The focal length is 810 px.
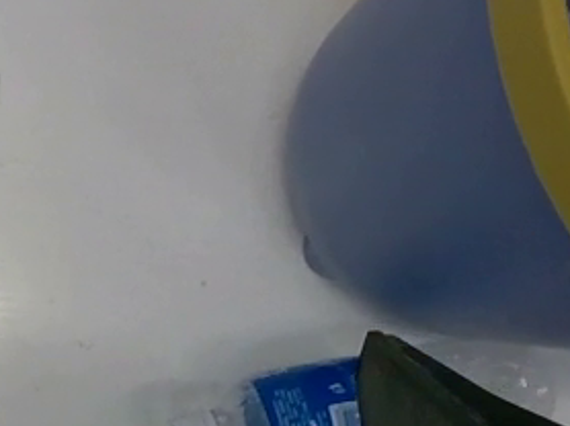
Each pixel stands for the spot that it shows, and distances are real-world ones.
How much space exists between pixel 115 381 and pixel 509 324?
0.686 feet

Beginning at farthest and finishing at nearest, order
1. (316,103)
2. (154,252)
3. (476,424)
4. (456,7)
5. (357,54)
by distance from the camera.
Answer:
(154,252), (316,103), (357,54), (456,7), (476,424)

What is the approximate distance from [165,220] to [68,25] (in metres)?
0.124

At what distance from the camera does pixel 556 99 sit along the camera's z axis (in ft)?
0.727

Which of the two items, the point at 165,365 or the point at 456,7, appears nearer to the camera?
the point at 456,7

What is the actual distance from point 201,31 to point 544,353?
29.6 cm

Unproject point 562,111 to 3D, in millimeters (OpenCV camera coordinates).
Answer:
(71, -26, 222)

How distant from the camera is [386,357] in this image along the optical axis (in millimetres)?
133

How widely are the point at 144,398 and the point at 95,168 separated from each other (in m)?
0.132

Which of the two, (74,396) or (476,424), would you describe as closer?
(476,424)

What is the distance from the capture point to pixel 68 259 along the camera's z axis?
1.426ft

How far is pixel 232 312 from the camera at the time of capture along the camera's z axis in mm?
464

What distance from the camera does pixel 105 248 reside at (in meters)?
0.443

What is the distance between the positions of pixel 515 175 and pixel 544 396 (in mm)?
316

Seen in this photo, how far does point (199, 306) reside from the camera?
0.458 metres

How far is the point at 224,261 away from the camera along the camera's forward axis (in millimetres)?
467

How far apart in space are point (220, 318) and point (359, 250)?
10.4 cm

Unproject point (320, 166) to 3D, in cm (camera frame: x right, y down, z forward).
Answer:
(1.7, -2.3, 41.1)

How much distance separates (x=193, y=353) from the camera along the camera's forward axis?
45.3cm

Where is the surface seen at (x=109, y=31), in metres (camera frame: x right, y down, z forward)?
(-0.102, -0.105, 0.462)

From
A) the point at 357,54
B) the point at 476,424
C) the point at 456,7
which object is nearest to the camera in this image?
the point at 476,424

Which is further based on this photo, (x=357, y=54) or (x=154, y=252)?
(x=154, y=252)

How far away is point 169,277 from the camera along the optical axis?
454 mm
